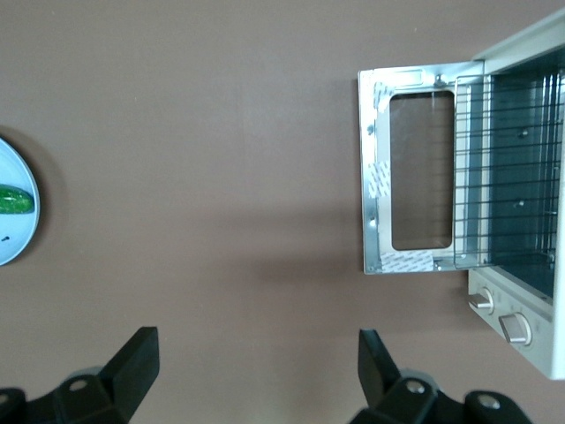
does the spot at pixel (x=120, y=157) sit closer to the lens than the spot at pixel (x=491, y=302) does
no

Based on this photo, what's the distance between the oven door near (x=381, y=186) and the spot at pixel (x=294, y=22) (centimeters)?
26.5

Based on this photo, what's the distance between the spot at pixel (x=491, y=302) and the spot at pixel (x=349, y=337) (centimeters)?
22.2

